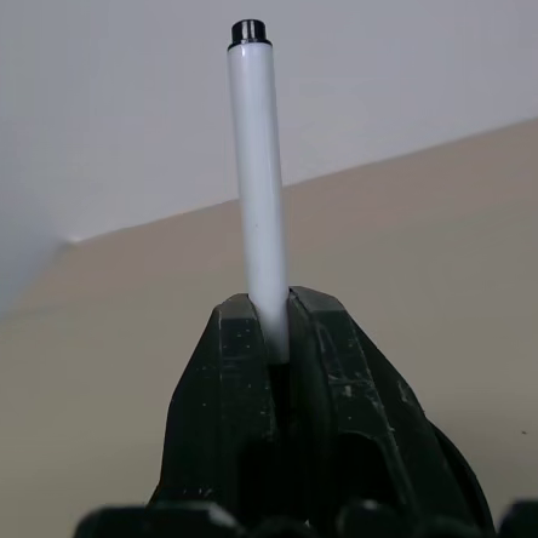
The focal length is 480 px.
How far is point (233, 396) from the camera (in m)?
0.063
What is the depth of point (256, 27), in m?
0.085
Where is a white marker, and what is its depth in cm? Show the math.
Pixel: (257, 181)
Opposite edges: (247, 19), (274, 360)
Span in the image = √((274 - 247)² + (360 - 19)²) = 342 px
Physical span ≈ 6.2 cm
Distance = focal length × physical span / span in the image = 480 × 6.2 / 342 = 8.7 cm
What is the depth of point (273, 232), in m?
0.089
